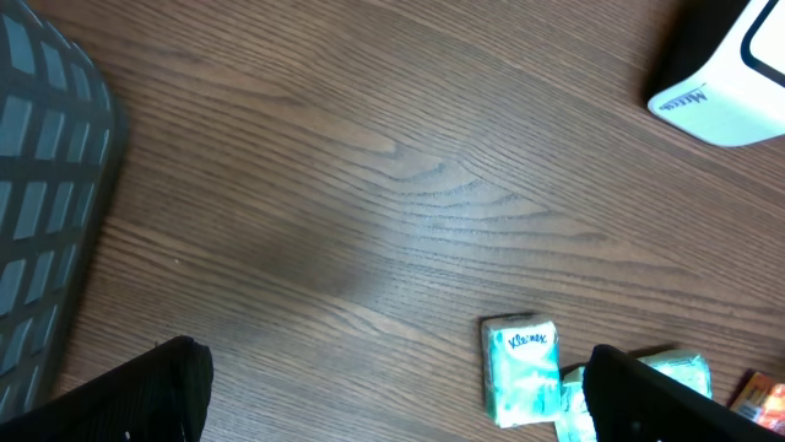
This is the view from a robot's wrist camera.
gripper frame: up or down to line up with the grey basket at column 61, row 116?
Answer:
Up
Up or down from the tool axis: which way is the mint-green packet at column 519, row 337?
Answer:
Down
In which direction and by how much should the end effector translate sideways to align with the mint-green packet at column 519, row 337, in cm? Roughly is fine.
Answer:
Right: 9 centimetres
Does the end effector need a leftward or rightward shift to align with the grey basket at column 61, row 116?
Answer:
Left
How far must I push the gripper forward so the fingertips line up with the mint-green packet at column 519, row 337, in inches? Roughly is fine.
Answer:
Roughly 6 inches
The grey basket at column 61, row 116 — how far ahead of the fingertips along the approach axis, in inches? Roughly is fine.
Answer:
Roughly 4 inches
